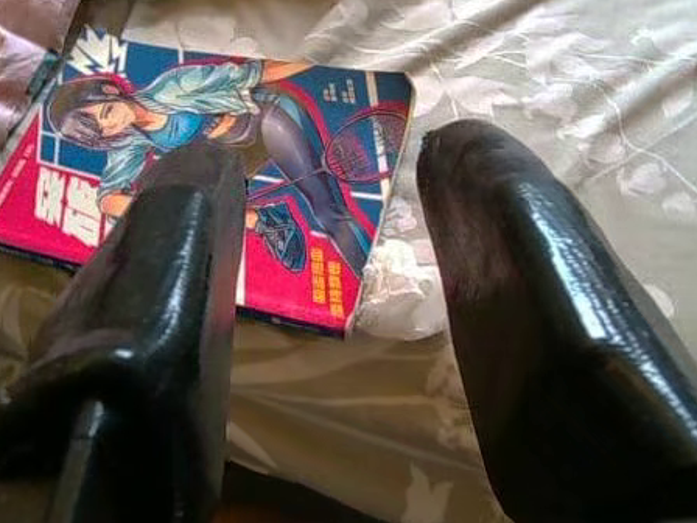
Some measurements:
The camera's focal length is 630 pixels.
<question>From the camera, how far is the comic book near column 178, row 108?</question>
<answer>33.9 centimeters</answer>
<question>What distance separates the spot at pixel column 433, row 421 from the spot at pixel column 369, row 487?</question>
<answer>6.8 centimeters</answer>
<question>camera to the spot at pixel column 266, row 326 distance pls</question>
<answer>29.3 centimeters</answer>
